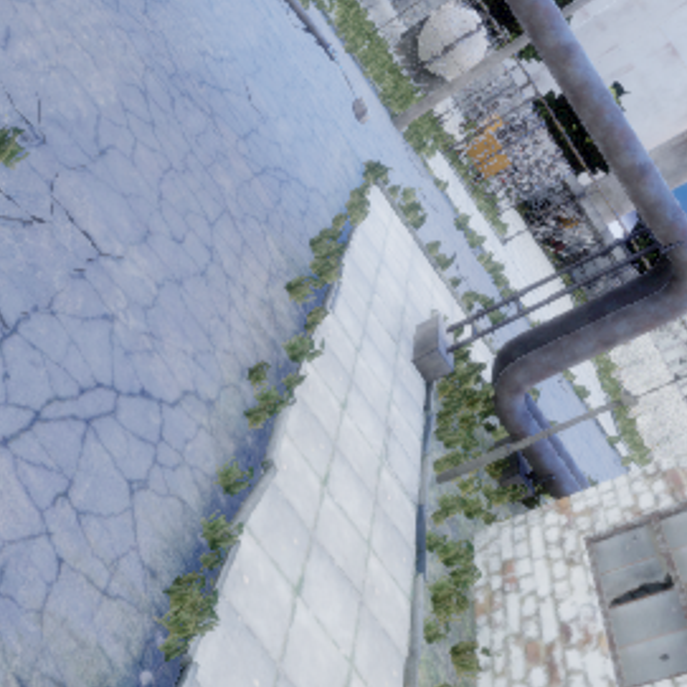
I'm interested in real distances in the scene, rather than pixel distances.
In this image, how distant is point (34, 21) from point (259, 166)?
18.1ft

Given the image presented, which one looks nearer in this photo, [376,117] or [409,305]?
[409,305]

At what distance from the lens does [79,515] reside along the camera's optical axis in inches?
251

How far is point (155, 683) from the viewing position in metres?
6.31

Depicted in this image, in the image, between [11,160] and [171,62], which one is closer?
[11,160]

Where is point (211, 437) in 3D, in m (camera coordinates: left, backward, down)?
(1.46, -8.70, 0.99)

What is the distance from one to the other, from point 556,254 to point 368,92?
30.2 meters

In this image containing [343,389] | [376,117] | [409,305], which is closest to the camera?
[343,389]

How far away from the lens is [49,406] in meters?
6.62

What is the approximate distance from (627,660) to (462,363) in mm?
6872

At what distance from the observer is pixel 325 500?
34.0 ft

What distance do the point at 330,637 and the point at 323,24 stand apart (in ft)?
76.9

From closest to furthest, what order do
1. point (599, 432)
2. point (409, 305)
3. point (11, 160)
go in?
point (11, 160)
point (409, 305)
point (599, 432)

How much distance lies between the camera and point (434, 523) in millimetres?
13312

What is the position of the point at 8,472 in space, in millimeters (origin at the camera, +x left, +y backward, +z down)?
(2553, -5885, 981)

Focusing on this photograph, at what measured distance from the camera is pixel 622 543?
46.1 ft

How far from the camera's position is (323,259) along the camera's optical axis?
1414cm

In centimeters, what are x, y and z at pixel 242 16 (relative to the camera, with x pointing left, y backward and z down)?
(246, -1869, -780)

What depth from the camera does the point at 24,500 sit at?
590 cm

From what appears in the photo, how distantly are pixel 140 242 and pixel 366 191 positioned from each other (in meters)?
10.9

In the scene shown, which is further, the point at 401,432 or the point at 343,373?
the point at 401,432

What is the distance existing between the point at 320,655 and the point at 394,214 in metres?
15.1

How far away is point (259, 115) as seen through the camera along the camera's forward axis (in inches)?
630
